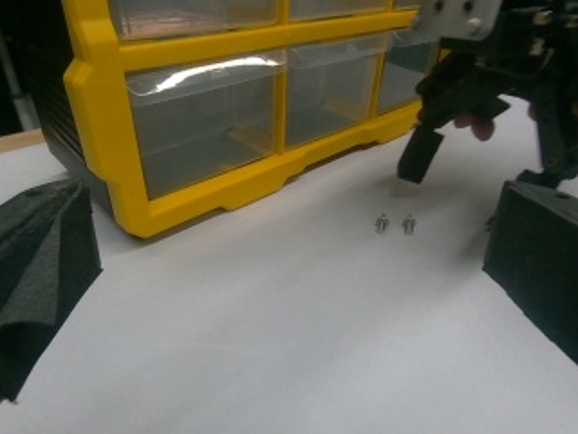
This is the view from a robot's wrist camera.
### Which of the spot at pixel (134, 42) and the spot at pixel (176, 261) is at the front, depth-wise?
The spot at pixel (134, 42) is the nearer one.

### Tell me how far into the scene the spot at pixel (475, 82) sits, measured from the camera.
Approximately 240 mm.

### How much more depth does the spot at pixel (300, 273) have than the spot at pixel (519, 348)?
Just about 39 mm.

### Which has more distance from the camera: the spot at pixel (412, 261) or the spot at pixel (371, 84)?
That would be the spot at pixel (371, 84).

